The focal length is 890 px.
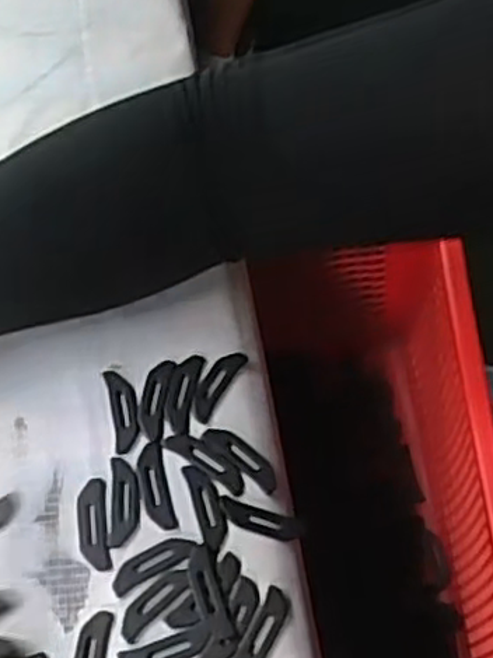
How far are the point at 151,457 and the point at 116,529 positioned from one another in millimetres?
32

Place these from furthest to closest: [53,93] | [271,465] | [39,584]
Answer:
[53,93] → [271,465] → [39,584]

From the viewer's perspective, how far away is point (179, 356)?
0.37 m

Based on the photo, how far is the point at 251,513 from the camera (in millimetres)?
337

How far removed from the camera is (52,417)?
0.35 m

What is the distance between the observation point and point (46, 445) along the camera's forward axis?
34.2 cm

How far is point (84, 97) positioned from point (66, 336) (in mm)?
132

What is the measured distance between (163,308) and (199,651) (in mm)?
143

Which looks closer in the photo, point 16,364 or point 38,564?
point 38,564

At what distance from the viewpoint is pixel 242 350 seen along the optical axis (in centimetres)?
37.5

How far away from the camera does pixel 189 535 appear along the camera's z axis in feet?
1.08

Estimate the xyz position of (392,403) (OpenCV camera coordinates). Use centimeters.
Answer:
(8.9, 4.7, 55.2)

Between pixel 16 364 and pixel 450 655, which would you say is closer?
pixel 16 364

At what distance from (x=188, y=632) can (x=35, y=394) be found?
4.44 inches

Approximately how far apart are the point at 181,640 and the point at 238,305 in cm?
14.4

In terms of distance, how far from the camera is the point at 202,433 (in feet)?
1.15

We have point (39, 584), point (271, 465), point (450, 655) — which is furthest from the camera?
point (450, 655)

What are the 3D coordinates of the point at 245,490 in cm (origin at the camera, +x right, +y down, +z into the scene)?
(0.0, 6.3, 34.2)

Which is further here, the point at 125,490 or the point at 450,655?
the point at 450,655

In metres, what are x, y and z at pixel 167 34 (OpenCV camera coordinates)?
(-0.041, -0.148, 0.456)

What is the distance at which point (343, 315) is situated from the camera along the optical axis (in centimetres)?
56.6

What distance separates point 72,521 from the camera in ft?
1.08

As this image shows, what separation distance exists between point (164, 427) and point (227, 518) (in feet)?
0.15
